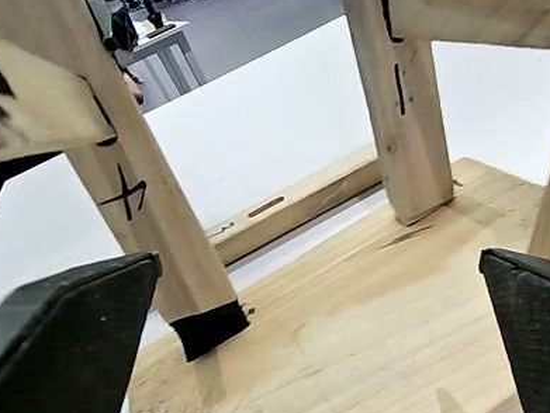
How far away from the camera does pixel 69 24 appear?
6.90 inches

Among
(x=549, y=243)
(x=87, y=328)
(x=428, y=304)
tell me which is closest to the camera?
(x=87, y=328)

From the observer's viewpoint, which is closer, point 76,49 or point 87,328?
point 87,328

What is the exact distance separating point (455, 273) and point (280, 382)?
0.315ft

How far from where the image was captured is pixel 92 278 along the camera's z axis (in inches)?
3.08

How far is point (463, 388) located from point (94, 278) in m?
0.132

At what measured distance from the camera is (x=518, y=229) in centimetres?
20.3

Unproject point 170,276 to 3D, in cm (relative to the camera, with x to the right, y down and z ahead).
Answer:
(-5.1, 3.5, 21.3)

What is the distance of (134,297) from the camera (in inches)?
3.59

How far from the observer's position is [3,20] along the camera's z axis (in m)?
0.172

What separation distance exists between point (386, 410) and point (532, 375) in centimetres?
9.1

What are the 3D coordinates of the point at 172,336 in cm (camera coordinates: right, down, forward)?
(-5.8, 7.5, 24.4)

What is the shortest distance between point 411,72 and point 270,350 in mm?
151

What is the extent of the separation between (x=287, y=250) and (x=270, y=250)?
1.5 centimetres

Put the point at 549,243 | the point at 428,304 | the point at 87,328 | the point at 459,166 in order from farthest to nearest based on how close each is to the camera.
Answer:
the point at 459,166 > the point at 428,304 > the point at 549,243 > the point at 87,328

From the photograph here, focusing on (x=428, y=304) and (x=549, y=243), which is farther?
(x=428, y=304)

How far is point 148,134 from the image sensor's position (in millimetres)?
195

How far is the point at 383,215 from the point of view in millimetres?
254

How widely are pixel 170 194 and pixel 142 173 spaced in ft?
0.050

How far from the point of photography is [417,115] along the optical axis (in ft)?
0.715

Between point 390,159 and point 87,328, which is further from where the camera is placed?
point 390,159

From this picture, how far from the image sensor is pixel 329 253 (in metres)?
0.246

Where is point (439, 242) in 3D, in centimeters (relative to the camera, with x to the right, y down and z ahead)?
(8.7, 1.9, 21.7)
